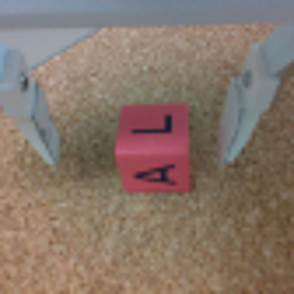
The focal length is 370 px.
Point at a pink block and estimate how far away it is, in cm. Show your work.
Pixel: (152, 148)
Edges: (152, 106), (152, 190)
Apparent size = 190 - 106 = 84 px
Real size ~ 4.4 cm
Distance from the camera = focal length * real size / apparent size = 370 * 4.4 / 84 = 19.4 cm
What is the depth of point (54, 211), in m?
0.20
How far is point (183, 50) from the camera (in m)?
0.28
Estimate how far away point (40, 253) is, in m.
0.19
